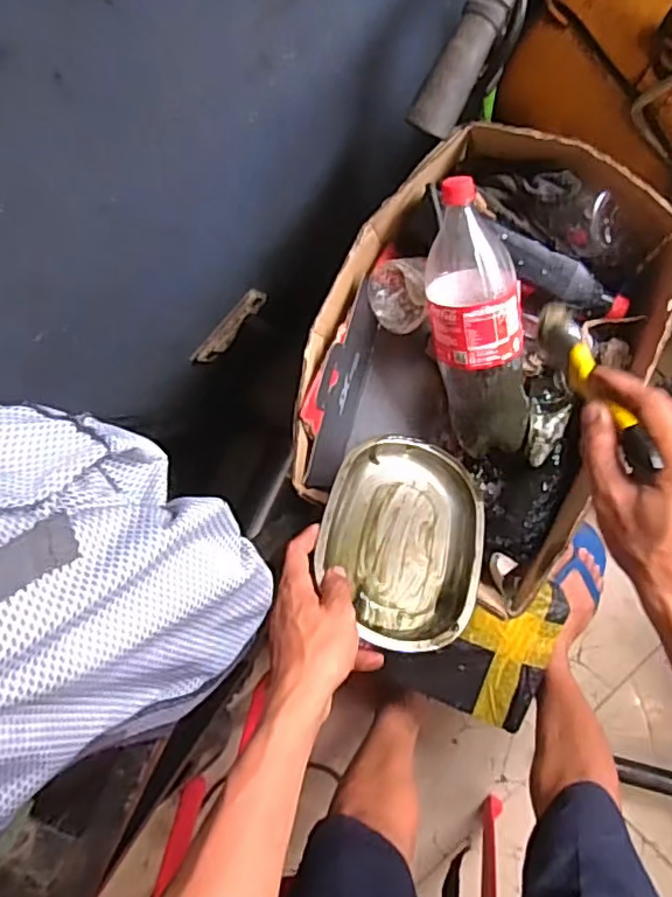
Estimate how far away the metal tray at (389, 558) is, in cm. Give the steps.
Edges: (400, 437), (402, 654)
Actual size ≈ 20.7 cm
Size in pixels = √((402 − 400)² + (654 − 437)²) = 217 px
Focal length ≈ 660 px
Depth = focal length × actual size ÷ size in pixels = 660 × 20.7 ÷ 217 = 63.0 cm
